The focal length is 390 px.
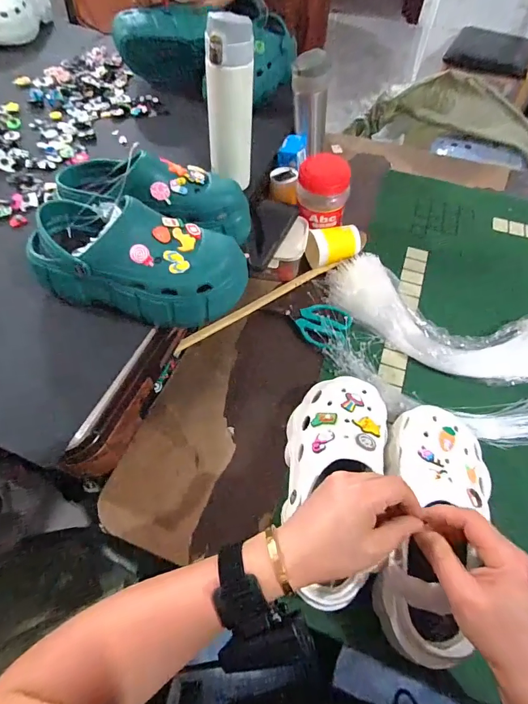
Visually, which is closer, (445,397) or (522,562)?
(522,562)

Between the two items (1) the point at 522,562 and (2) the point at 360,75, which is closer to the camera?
(1) the point at 522,562

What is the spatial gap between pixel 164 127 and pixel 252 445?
627mm

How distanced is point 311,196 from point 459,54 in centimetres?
189.2

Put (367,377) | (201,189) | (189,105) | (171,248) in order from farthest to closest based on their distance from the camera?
(189,105)
(367,377)
(201,189)
(171,248)

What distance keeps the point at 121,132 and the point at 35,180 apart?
0.194m

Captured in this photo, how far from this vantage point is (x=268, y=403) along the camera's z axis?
55.4 cm

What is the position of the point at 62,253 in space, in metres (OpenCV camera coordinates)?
(-0.224, -0.110, 0.434)

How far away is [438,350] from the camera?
593 millimetres

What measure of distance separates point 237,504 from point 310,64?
72.0 cm

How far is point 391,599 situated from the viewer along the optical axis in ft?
1.234

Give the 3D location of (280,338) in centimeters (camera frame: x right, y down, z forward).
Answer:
(2.6, -2.1, 61.3)

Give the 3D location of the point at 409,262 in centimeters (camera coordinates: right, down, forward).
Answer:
(26.7, -16.5, 71.5)

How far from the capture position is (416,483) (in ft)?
1.366

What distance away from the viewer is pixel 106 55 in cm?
88.3

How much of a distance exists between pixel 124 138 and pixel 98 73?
0.218 meters

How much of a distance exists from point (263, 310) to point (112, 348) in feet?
0.819

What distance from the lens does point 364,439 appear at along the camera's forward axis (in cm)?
43.2

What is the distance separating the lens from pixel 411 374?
1.929 feet

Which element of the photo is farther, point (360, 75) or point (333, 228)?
point (360, 75)

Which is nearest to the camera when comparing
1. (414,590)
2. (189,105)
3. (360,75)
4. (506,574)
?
(506,574)

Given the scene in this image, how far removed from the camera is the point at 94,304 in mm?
490

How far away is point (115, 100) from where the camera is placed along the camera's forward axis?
2.578 feet
